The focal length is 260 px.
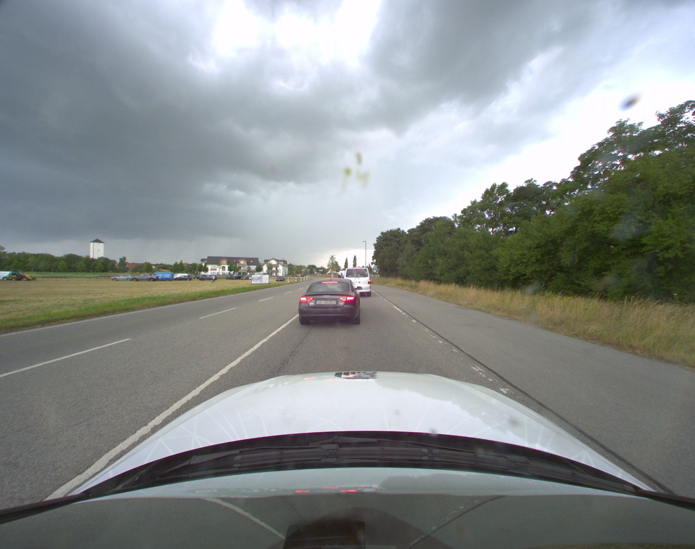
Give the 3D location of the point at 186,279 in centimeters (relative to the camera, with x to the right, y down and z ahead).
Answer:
(-4599, 174, 7207)

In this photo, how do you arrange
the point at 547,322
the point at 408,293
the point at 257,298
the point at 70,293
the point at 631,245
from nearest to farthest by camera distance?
the point at 547,322 < the point at 631,245 < the point at 257,298 < the point at 408,293 < the point at 70,293

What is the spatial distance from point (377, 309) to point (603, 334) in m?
6.92

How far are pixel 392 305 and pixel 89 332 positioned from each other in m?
10.7

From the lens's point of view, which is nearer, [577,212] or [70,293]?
[577,212]

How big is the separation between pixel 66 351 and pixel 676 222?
58.8ft

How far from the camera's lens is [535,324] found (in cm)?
856

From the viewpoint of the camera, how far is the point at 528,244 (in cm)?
1573

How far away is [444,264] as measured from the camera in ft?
89.4

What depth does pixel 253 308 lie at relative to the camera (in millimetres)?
12125

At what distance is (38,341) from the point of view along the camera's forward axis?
6.44 meters

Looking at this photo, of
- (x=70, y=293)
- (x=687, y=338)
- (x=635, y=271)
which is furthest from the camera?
(x=70, y=293)

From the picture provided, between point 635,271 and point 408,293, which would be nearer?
point 635,271

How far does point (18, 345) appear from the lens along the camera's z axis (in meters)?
5.89

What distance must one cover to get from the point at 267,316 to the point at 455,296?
1204 centimetres

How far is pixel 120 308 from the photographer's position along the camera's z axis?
1177cm

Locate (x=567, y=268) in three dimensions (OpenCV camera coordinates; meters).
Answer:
(12.47, -0.25, 15.10)

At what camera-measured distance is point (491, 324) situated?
8.01 meters

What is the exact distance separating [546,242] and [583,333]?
1021 centimetres

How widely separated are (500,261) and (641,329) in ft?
38.7

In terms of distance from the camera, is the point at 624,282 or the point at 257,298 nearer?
the point at 624,282

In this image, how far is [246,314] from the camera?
397 inches

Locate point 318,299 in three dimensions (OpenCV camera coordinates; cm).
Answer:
(-90, 68, 685)
